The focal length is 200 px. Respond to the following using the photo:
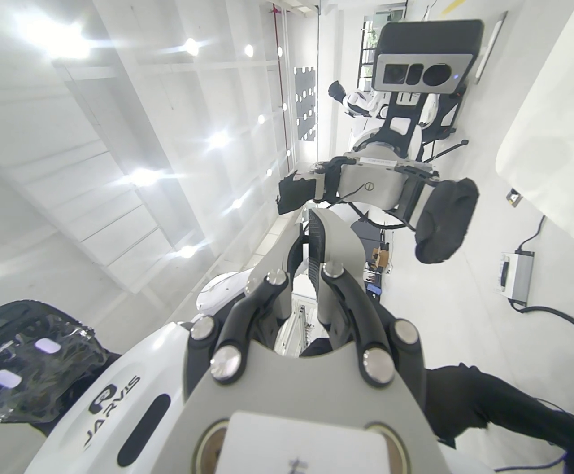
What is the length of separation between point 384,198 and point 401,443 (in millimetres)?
163

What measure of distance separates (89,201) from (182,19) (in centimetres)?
385.8

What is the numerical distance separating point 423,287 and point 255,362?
110.05 inches

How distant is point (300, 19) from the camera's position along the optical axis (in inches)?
239.89

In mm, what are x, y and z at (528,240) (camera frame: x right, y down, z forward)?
(1225, 101, 1091)

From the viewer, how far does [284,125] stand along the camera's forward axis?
7161 mm

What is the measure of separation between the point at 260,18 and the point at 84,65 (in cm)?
437.8

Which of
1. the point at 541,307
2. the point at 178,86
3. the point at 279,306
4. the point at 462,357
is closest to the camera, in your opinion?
the point at 279,306

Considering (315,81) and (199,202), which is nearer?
(199,202)

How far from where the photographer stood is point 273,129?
6648 millimetres

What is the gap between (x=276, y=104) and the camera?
6561 mm

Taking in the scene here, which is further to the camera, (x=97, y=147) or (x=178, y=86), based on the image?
(x=178, y=86)

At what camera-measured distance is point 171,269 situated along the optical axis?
4.724 m

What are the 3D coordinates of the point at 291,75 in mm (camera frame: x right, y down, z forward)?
(-420, -4893, 6679)

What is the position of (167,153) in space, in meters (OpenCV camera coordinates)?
(-2.826, -1.410, 4.109)

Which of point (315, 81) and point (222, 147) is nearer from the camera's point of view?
point (222, 147)

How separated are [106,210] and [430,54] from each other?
16.892 ft

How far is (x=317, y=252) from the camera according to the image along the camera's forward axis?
10.9 centimetres

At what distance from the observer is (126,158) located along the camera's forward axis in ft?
12.177

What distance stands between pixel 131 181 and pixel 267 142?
387.0 cm

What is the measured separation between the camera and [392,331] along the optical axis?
67 mm

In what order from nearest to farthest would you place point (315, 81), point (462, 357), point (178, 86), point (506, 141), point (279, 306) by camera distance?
point (279, 306) → point (506, 141) → point (462, 357) → point (178, 86) → point (315, 81)

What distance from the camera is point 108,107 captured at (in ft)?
11.090
